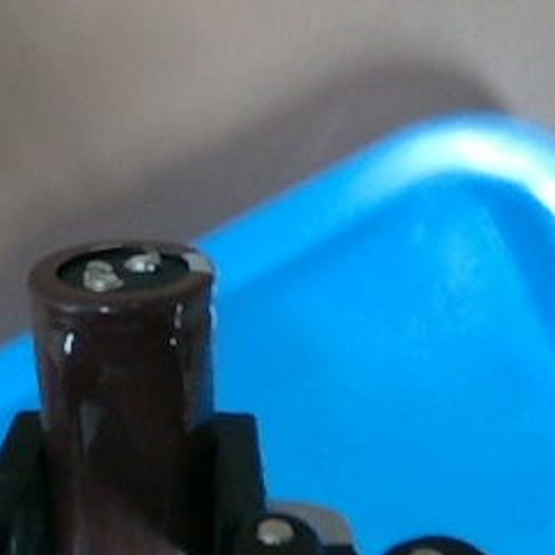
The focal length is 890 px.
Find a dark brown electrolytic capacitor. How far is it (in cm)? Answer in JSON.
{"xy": [122, 310], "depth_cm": 12.6}
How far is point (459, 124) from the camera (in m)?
0.20
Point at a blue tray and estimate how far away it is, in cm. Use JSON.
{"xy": [448, 352], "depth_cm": 24.4}
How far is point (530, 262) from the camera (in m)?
0.23
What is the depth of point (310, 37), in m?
0.23
